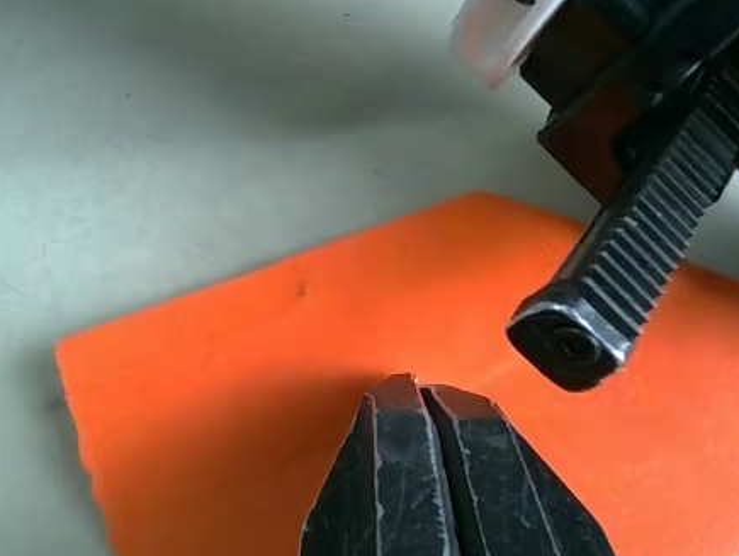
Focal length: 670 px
[request] Estimate the camera's range to the spot at pixel 576,167. Give it in m. Round it. Reply in plain English.
[reply] Maybe 0.11 m.
[request] From the camera's viewpoint, is the spot at pixel 157,517 closer in than the spot at pixel 332,106? True or false?
[reply] True
[request] Find the depth of the spot at pixel 513,232. Give it in m. Round it. Reply in plain English.
[reply] 0.12 m, roughly.
[request] Could you estimate how far the spot at pixel 384,322 is from the camera (m)? Round it. Reply in plain English.
[reply] The depth is 0.11 m.
